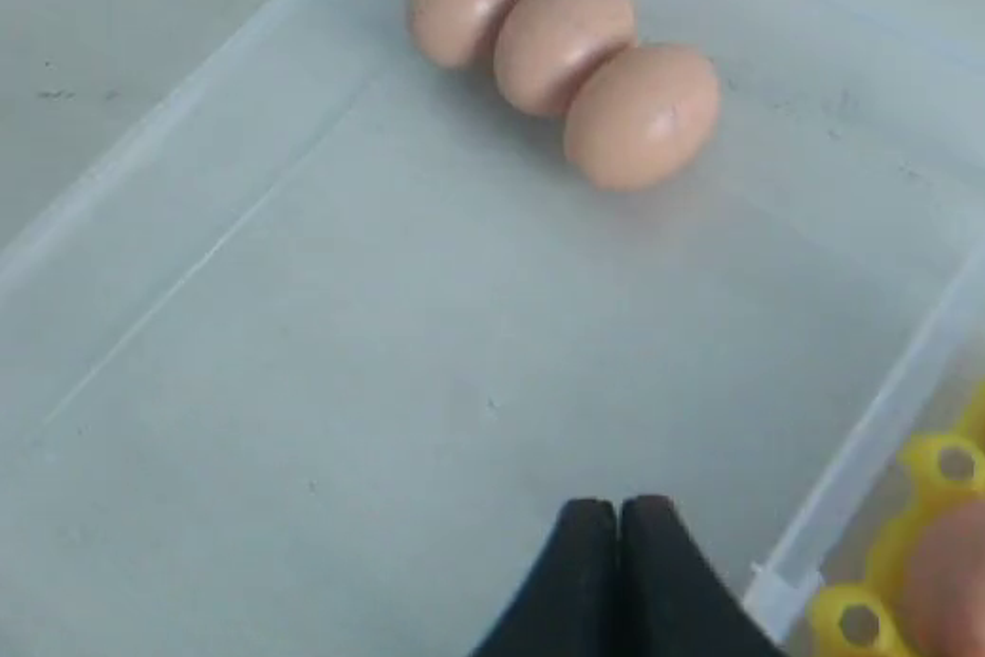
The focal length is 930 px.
The gripper, to aim squarely at the yellow tray at (864, 618), must move in the image down.
From the viewpoint of this photo, the yellow tray at (864, 618) is 238 mm away.
